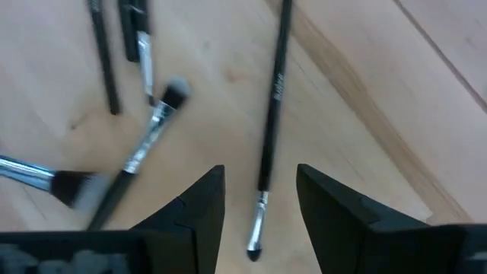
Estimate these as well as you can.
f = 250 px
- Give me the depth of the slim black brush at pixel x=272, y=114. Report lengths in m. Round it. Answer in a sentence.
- The scene depth at the slim black brush at pixel x=272, y=114 is 0.12 m.
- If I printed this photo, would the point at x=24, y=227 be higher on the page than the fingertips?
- No.
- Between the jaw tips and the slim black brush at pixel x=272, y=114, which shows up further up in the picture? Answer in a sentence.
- The slim black brush at pixel x=272, y=114 is further up in the picture.
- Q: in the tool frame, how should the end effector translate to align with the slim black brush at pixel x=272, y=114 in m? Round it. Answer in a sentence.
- To point right at the slim black brush at pixel x=272, y=114, I need to shift 0.00 m right and 0.02 m up.
